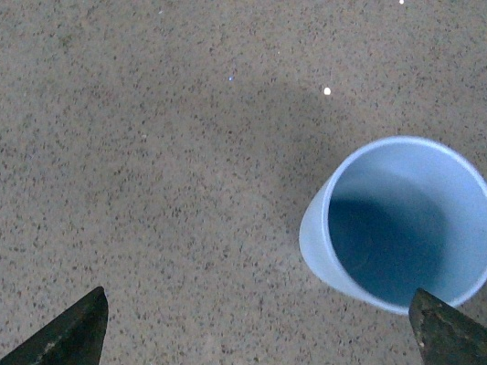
Question: Estimate how far from the lens the cup near (402,221) is. A rough figure will do. Say it as you would aloud.
Answer: Two hundred nineteen millimetres.

Question: Determine whether the gripper is lined up with the cup near (402,221) to a tolerance of 47 millimetres. Yes or no?
Answer: No.

